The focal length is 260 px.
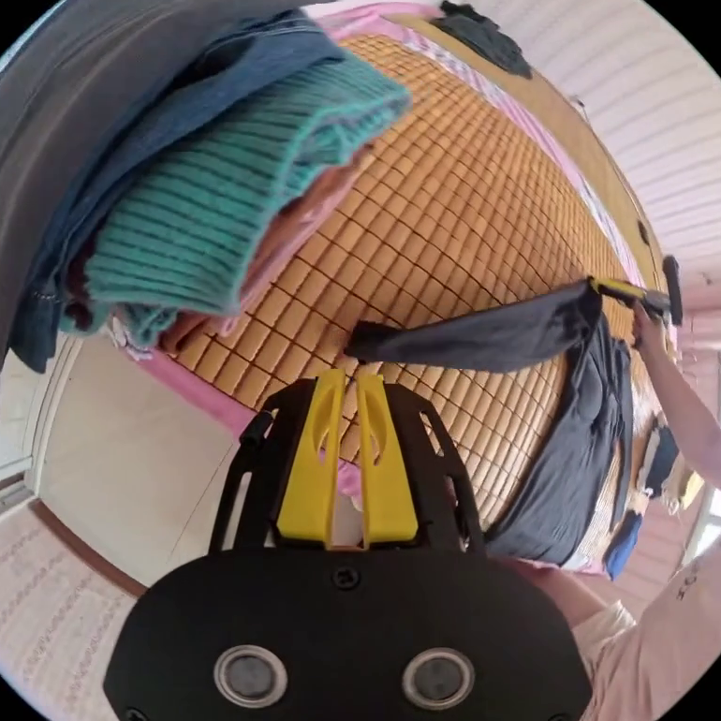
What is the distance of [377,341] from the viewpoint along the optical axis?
0.886 ft

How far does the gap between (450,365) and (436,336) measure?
42mm

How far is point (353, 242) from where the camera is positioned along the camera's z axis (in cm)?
28.2

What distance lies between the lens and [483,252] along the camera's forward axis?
339mm

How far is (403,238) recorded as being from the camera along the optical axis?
0.301m

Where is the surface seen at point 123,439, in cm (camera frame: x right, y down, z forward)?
(-80.9, 26.1, 64.8)

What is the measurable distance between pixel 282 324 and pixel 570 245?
58.6 cm

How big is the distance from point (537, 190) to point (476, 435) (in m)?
0.502

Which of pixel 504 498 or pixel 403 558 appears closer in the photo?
pixel 403 558

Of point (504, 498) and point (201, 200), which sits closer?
point (201, 200)

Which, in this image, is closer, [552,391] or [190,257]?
[190,257]

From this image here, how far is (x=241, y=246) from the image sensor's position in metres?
0.106

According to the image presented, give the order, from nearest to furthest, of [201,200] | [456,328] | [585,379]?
[201,200] < [456,328] < [585,379]

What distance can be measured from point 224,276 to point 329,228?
7.80 inches

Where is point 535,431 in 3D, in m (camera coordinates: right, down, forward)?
(0.286, 0.112, 0.366)

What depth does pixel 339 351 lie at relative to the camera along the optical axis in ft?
0.894

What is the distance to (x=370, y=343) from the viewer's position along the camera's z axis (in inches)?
10.66

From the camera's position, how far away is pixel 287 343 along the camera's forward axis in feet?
0.842

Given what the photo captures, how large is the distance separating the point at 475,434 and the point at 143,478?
39.63 inches

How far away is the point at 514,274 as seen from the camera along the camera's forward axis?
35.5 centimetres

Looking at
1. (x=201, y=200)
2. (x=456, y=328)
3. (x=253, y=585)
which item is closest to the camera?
(x=253, y=585)

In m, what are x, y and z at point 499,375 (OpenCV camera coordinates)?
(0.194, 0.020, 0.338)

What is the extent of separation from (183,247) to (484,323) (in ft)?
1.033
